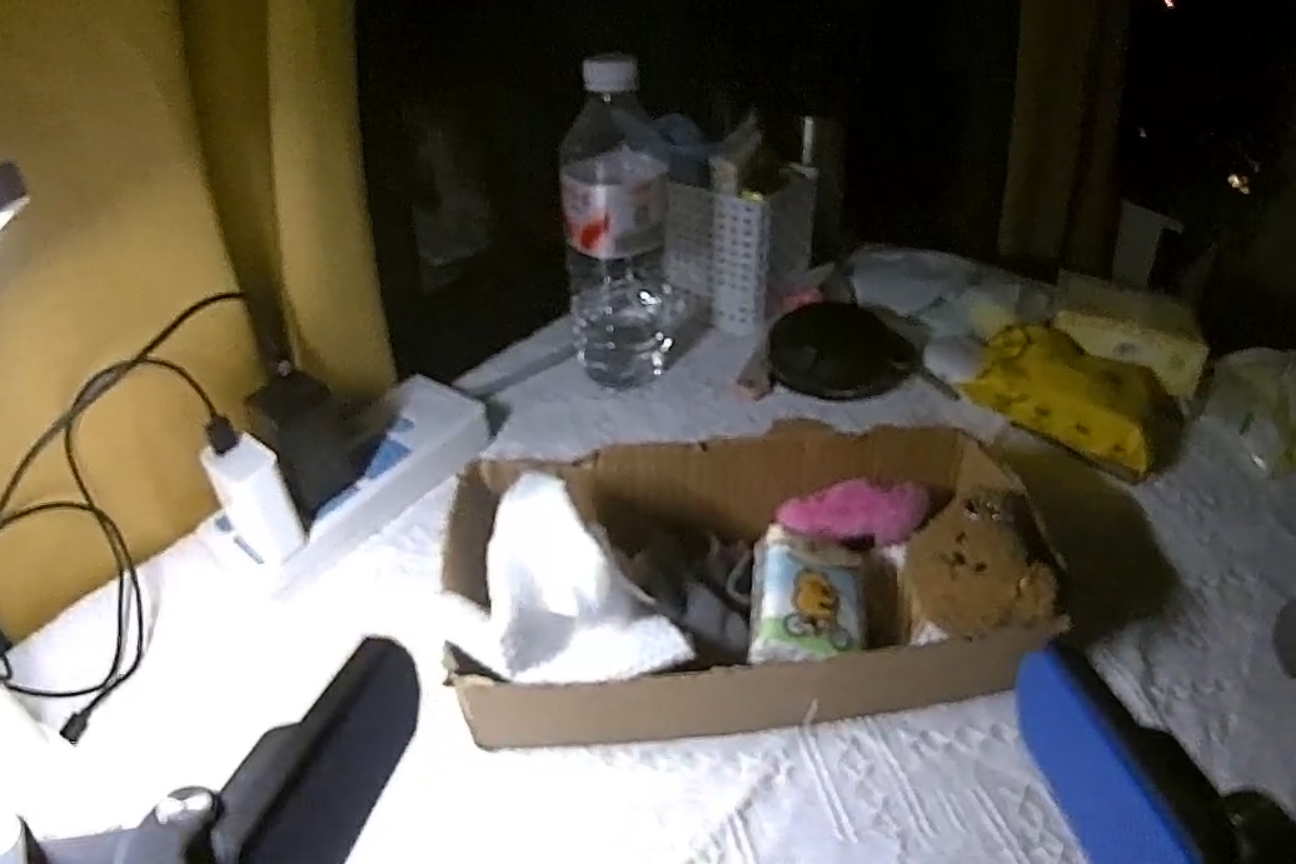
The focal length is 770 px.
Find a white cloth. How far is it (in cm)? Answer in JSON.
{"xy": [561, 620], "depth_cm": 28.7}
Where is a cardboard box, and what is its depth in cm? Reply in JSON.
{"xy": [727, 484], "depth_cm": 38.8}
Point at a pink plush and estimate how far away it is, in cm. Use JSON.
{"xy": [858, 507], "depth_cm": 36.8}
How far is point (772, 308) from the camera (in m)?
0.604
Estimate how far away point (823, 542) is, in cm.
34.2
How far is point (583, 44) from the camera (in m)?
0.547
